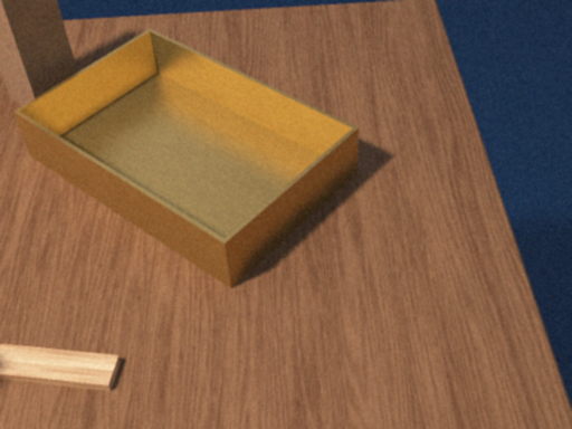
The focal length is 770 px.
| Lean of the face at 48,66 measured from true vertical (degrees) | 0 deg |
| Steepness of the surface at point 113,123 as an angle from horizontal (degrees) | 0 deg |
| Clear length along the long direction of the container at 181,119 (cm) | 19.6 cm |
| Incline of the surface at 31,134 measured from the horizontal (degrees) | 90 deg |
